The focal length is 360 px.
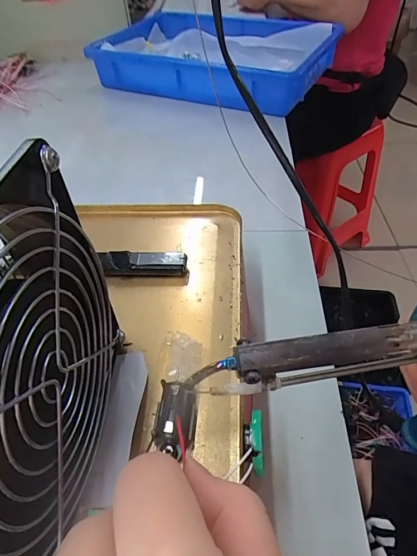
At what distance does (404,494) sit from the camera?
340mm

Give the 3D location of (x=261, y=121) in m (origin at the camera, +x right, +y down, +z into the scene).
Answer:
(0.031, -0.093, 0.216)

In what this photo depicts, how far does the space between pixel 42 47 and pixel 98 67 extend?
220 millimetres

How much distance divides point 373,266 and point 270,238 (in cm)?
125.1

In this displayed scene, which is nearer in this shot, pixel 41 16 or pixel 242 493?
pixel 242 493

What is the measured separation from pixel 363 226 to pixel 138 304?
4.116ft

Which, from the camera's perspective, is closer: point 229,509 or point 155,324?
point 229,509

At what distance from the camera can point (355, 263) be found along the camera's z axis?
144.8 cm

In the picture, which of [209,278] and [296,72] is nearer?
[209,278]

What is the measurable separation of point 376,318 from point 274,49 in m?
0.801

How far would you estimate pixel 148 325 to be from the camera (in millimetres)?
214

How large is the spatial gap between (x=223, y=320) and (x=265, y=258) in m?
0.130

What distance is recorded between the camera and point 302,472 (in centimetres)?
21.5

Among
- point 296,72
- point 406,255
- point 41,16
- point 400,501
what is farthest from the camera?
point 406,255

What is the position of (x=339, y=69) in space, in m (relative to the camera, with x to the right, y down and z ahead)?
(0.318, -0.506, 0.884)

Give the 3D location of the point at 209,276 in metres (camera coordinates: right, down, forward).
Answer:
(0.001, -0.001, 0.236)

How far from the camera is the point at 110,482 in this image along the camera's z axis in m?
0.157

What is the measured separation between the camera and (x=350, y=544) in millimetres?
192

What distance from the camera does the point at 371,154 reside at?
3.780 ft

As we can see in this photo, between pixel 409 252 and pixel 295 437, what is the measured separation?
1.394m

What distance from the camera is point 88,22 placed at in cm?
68.0

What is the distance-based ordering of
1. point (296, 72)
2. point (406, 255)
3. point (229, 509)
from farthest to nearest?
point (406, 255), point (296, 72), point (229, 509)

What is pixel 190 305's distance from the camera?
0.223 m
